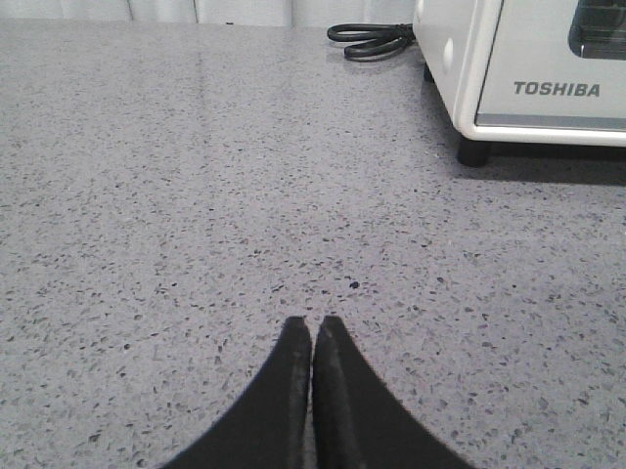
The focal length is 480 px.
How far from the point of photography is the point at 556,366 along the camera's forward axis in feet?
0.543

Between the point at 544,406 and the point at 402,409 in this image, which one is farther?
the point at 544,406

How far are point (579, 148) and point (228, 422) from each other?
284 millimetres

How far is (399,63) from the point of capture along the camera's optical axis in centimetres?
44.0

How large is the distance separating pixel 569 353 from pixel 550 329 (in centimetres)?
1.1

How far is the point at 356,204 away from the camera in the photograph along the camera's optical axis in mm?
248

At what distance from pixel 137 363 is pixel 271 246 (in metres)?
0.076

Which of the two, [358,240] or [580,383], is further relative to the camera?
[358,240]

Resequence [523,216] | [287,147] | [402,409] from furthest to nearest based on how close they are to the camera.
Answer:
[287,147], [523,216], [402,409]

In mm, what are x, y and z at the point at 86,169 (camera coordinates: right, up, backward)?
(-129, 26, -276)

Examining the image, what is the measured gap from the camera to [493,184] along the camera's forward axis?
264mm

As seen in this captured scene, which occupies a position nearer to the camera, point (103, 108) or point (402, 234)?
point (402, 234)

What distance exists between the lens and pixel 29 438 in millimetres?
144

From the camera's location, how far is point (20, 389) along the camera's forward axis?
0.158m

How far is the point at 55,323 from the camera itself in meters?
0.181

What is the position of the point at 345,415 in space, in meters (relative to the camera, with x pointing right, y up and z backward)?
(0.005, -0.030, -0.073)

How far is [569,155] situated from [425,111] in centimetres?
10.0

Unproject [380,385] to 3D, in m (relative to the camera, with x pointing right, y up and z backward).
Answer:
(0.011, -0.029, -0.082)

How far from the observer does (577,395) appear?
0.157 meters

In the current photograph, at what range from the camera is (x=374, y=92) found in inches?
15.00

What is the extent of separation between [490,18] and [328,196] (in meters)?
0.113

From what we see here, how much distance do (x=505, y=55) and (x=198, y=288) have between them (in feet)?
0.581

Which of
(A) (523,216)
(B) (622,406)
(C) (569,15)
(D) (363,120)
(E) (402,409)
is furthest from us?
(D) (363,120)
